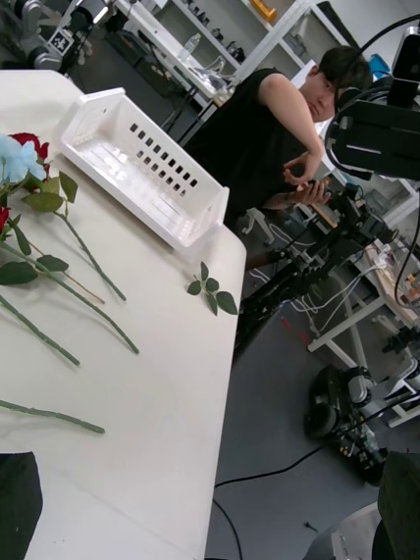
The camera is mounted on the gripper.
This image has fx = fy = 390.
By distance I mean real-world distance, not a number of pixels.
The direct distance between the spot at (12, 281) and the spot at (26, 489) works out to 0.44 m.
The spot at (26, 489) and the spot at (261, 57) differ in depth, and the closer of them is the spot at (26, 489).
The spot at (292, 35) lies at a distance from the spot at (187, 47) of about 2.87 m.
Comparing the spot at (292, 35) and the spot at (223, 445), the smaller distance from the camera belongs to the spot at (223, 445).
